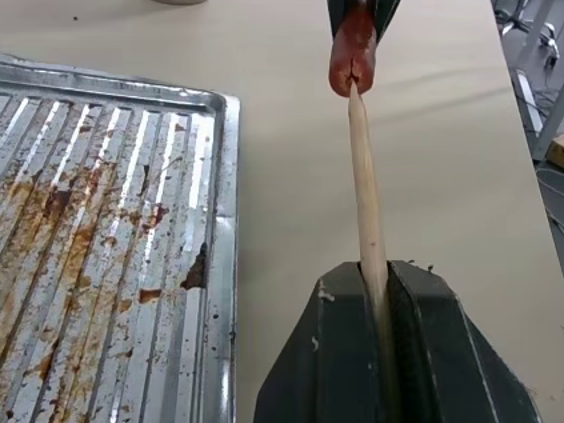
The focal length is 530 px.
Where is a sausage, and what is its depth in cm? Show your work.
Pixel: (355, 42)
Opposite edges: (334, 35), (376, 38)
Apparent span = √((376 − 334)² + (38 − 35)²) = 42 px
True span ≈ 1.4 cm
Depth = focal length × true span / apparent span = 530 × 1.4 / 42 = 17.7 cm
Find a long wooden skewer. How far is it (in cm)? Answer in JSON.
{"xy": [372, 252], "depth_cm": 10.0}
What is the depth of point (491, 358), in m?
0.069
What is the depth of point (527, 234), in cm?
22.9
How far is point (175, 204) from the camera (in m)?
0.203
